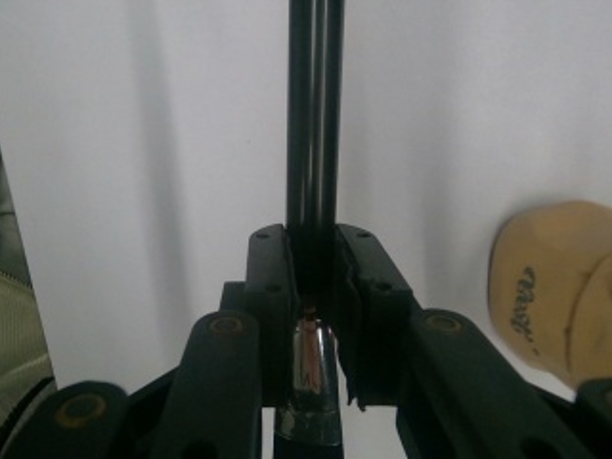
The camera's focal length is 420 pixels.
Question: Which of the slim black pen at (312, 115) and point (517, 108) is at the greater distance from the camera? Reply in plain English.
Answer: Measured from the camera, the farther of the slim black pen at (312, 115) and point (517, 108) is point (517, 108).

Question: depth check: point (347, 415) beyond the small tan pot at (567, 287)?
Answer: yes

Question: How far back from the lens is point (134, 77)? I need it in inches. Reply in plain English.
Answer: Point (134, 77) lies at roughly 7.1 in from the camera.

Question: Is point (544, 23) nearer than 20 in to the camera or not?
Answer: yes

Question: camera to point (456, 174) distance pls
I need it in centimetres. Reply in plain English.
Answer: The z-distance from the camera to point (456, 174) is 21.5 cm.

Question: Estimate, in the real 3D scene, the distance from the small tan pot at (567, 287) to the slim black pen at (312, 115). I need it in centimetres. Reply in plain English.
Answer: The estimated distance from the slim black pen at (312, 115) to the small tan pot at (567, 287) is 14.6 cm.

